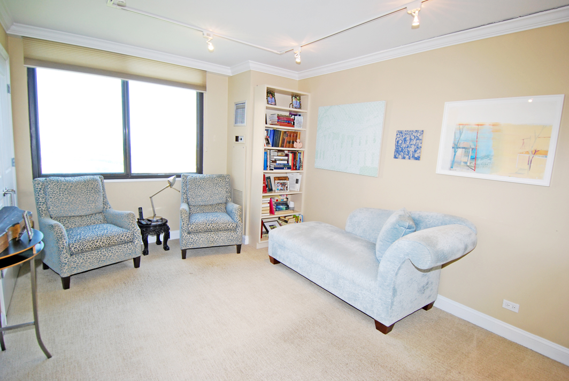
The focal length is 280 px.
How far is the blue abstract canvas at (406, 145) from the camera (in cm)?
301.4
